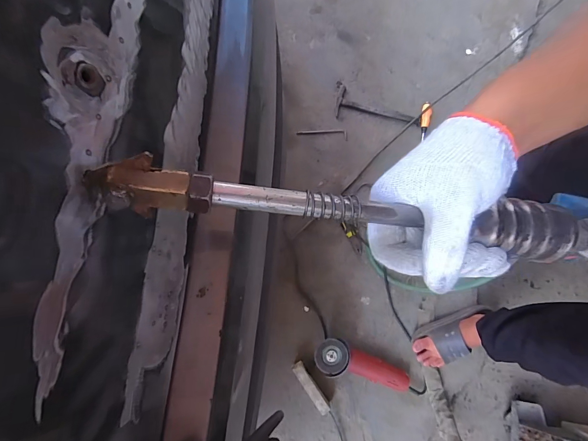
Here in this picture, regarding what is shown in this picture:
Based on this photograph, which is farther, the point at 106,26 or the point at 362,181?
the point at 362,181

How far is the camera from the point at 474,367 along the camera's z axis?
97.5 centimetres

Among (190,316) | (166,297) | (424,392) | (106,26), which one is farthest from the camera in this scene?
(424,392)

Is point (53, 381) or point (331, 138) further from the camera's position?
point (331, 138)

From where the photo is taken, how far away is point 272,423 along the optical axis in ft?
1.085

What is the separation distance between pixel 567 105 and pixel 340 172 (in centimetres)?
90.2

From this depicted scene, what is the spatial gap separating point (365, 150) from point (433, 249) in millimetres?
988

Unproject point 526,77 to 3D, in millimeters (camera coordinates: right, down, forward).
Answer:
(178, -109, 243)

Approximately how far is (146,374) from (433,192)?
0.735 ft

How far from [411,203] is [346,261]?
2.799 ft

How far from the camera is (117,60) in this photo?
0.681ft

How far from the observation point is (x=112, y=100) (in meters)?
0.205

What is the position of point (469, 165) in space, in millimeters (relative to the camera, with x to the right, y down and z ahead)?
(111, -35, 203)

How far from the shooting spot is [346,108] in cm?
116.6

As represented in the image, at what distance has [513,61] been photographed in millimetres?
1157

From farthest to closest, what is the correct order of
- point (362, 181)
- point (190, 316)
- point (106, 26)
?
point (362, 181), point (190, 316), point (106, 26)

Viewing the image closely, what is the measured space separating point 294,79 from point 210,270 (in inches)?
41.61

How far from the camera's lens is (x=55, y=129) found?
0.176 meters

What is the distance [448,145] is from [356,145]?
0.968 m

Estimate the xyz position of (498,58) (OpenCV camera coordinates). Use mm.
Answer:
(710, -560, 1111)

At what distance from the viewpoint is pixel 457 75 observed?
1.153 metres

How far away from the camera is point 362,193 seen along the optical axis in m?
1.120

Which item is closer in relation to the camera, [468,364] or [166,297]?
[166,297]
